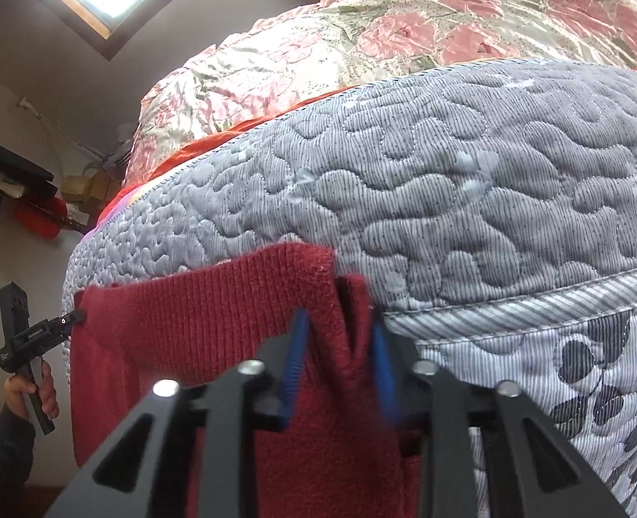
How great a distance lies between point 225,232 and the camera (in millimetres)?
169

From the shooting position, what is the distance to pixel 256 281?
5.47 inches

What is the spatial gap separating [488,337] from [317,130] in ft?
0.443

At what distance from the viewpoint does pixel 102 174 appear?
1749 millimetres

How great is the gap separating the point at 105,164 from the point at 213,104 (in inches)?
75.85

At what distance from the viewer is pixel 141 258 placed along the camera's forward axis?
0.772ft

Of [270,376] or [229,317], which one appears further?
[229,317]

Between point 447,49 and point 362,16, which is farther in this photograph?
point 362,16

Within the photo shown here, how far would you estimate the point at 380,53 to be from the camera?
484 mm

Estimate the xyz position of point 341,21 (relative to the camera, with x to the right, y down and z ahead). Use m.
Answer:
(0.051, -0.653, 0.571)

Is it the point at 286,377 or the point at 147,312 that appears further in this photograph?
the point at 147,312

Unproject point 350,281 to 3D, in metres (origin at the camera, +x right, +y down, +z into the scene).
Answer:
(0.013, 0.009, 0.120)

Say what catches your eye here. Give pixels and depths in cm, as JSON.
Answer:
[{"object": "pink floral bedspread", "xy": [382, 38], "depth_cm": 49.3}, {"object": "dark red knit garment", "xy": [190, 322], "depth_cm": 16.2}, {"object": "grey quilted cover", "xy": [474, 199], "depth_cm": 10.1}]

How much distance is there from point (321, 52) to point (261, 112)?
0.225 metres

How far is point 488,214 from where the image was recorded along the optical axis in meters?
0.098

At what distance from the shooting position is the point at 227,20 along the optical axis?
105.9cm

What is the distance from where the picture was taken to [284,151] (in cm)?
15.2

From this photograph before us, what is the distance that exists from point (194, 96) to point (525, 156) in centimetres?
96.6
